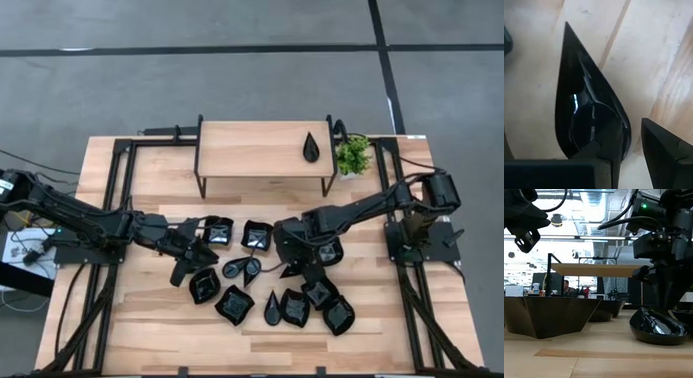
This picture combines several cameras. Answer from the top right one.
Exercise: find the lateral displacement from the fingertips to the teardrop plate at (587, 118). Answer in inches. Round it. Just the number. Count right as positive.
-1

